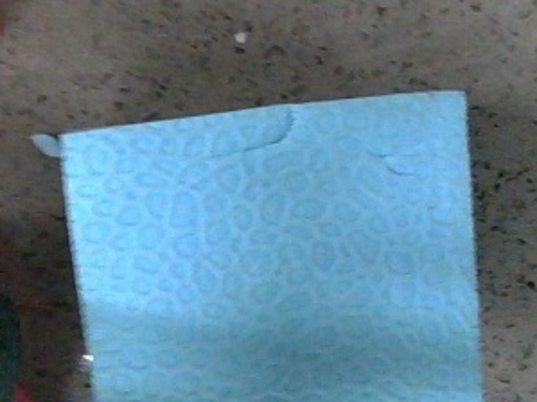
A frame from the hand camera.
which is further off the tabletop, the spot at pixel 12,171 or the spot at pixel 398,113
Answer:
spot at pixel 398,113
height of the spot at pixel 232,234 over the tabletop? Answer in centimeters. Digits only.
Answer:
6.1
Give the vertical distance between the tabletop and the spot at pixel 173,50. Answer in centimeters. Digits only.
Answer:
0.0
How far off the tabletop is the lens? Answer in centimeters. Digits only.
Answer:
16.1
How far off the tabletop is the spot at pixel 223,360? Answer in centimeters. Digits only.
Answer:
6.1
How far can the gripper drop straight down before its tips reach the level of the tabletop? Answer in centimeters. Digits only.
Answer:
6.2
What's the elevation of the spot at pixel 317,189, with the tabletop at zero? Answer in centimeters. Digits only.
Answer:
6.1
